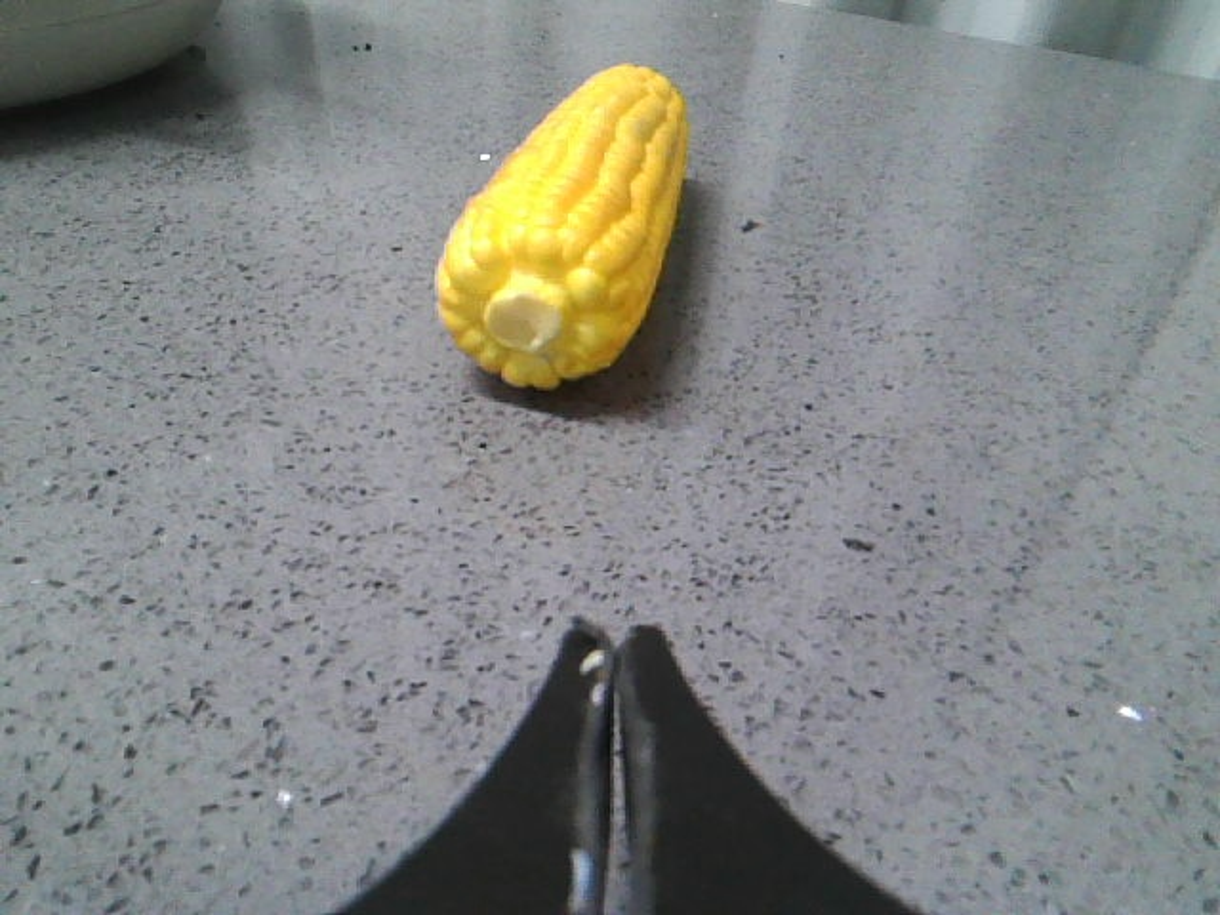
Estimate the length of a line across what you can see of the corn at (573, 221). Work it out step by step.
Physical size: about 4.8 cm
Edge pixels: (494, 173), (661, 276)
Size in pixels = sqrt((661 - 494)^2 + (276 - 173)^2) = 196 px
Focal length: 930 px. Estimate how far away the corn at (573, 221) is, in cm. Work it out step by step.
Depth = focal length * physical size / size in pixels = 930 * 4.8 / 196 = 22.8 cm
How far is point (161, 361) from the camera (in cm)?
22.4
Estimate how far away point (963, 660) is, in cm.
17.7
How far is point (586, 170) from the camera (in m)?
0.23
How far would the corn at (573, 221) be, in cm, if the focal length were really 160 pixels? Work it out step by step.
Depth = focal length * physical size / size in pixels = 160 * 4.8 / 196 = 3.9 cm
